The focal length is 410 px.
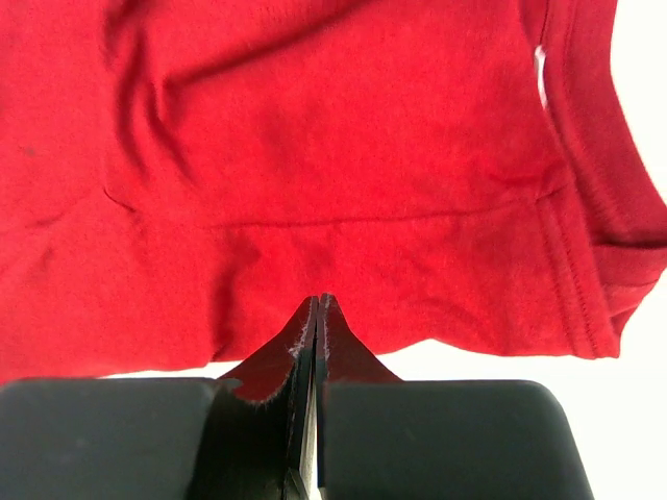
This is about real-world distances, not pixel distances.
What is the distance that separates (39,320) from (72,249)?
0.060 m

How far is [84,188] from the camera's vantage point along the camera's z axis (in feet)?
0.706

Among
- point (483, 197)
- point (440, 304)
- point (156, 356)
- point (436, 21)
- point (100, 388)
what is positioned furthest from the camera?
point (156, 356)

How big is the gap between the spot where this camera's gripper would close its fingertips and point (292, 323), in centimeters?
3.4

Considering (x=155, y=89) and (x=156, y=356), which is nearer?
(x=155, y=89)

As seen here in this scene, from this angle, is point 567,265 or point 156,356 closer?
point 567,265

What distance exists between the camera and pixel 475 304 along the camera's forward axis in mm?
209

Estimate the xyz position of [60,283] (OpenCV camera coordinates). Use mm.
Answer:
(-162, 18, 240)

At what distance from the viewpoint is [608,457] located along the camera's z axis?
24.1 centimetres

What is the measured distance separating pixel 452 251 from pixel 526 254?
0.034 meters

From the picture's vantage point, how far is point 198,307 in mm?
232

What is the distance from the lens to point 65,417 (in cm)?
3.2

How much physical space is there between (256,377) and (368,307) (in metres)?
0.143

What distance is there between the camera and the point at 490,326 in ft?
0.693

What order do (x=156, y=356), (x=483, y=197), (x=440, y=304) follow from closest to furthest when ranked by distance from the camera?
(x=483, y=197) → (x=440, y=304) → (x=156, y=356)

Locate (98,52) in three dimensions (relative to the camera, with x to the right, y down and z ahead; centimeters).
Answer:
(-11.1, -9.4, 19.0)

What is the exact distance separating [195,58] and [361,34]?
0.075 meters

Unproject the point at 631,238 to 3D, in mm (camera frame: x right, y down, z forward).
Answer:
(135, -7, 186)

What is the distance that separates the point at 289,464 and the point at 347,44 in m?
0.168

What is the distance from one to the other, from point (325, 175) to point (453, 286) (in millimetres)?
85

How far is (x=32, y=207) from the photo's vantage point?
0.735ft

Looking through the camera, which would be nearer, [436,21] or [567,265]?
[436,21]

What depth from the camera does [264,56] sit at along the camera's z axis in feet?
0.597

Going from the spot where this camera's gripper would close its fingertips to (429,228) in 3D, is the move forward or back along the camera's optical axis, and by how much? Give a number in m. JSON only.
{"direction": "forward", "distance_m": 0.050}

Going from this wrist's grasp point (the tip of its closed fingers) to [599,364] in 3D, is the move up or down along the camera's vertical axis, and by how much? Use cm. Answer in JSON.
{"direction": "down", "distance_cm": 4.1}

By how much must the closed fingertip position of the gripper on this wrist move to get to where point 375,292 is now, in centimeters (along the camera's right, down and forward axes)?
(2.6, 0.1, 6.6)

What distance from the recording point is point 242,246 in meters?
0.215
